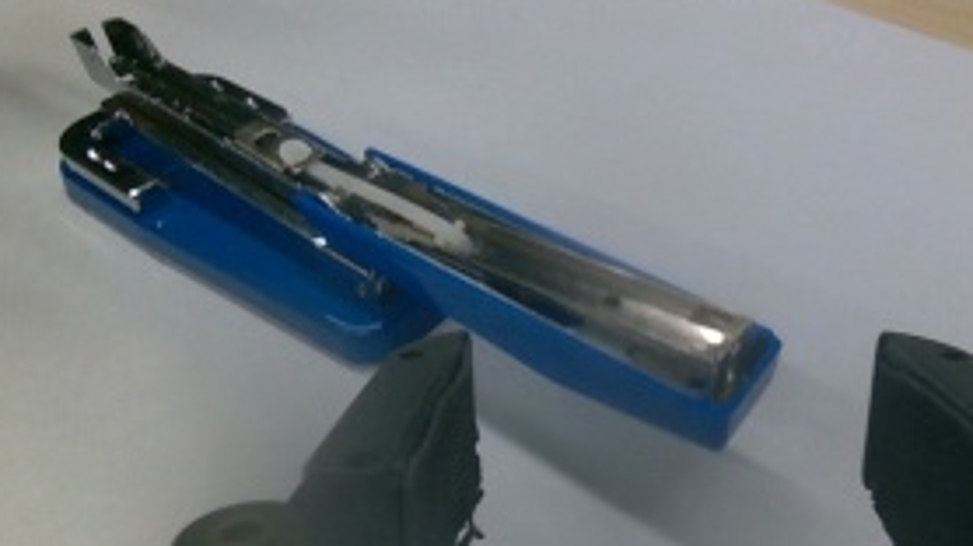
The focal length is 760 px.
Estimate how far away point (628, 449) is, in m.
0.17
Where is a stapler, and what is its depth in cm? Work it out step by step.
Position in the image: (344, 243)
Endpoints: (350, 357), (434, 180)
Span in pixels = √((434 − 350)² + (357 − 180)²) = 196 px
Actual span ≈ 4.6 cm
Distance from the camera = focal length × actual span / span in pixels = 760 × 4.6 / 196 = 17.8 cm
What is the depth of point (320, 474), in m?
0.07
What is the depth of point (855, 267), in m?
0.21
